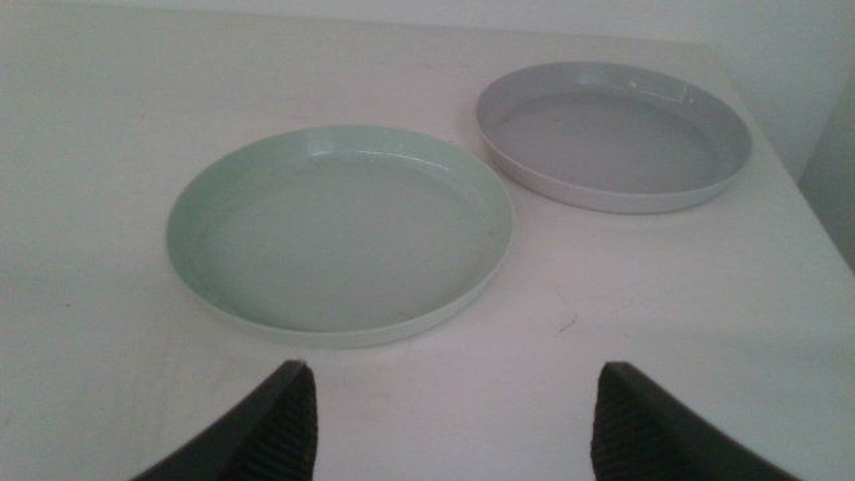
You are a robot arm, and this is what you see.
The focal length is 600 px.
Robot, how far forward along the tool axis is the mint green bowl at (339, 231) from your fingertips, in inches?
9 inches.

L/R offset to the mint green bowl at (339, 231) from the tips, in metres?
Left: 0.06 metres.

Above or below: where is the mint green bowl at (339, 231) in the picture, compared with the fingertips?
Above.

